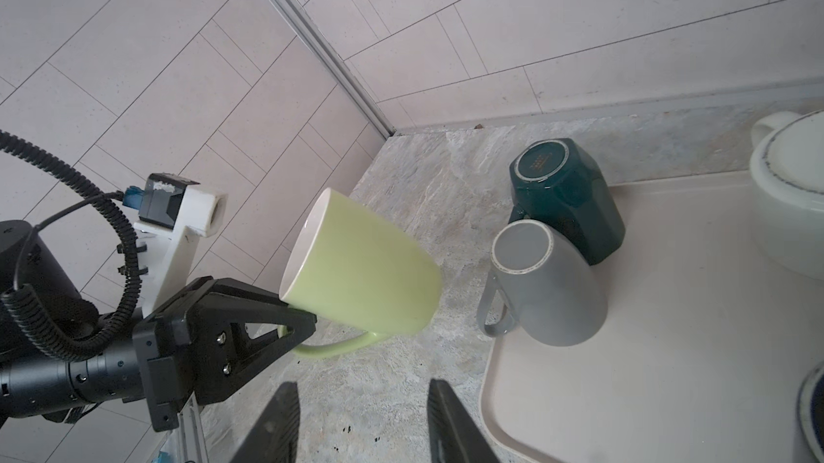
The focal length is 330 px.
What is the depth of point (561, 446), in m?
0.275
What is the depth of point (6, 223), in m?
0.211
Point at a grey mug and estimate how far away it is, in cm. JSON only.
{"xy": [547, 287], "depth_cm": 27.1}
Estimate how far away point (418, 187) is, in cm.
64.5
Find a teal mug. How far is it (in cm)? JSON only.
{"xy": [563, 191], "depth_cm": 29.3}
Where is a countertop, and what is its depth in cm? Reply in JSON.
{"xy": [421, 181], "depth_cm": 65.0}
